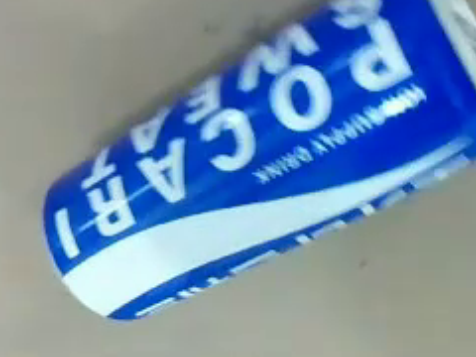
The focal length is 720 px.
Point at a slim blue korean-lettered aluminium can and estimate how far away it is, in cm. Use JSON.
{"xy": [377, 96], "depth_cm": 15.6}
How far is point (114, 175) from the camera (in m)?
0.188
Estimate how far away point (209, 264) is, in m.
0.186
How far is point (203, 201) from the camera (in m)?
0.177
